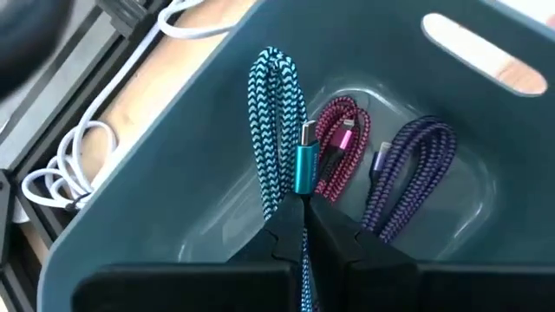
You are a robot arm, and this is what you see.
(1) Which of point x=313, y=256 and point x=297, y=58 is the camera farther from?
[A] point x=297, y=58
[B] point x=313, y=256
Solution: A
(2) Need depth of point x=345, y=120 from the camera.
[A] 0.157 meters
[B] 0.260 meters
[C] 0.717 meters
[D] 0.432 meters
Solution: A
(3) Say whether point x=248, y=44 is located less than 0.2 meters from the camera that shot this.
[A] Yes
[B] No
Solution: A
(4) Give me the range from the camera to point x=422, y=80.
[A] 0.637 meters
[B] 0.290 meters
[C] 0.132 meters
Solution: C
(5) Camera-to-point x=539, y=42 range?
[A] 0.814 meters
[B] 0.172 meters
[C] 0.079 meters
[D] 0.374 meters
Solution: C
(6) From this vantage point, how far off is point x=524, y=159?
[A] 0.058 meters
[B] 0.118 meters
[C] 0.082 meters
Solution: B
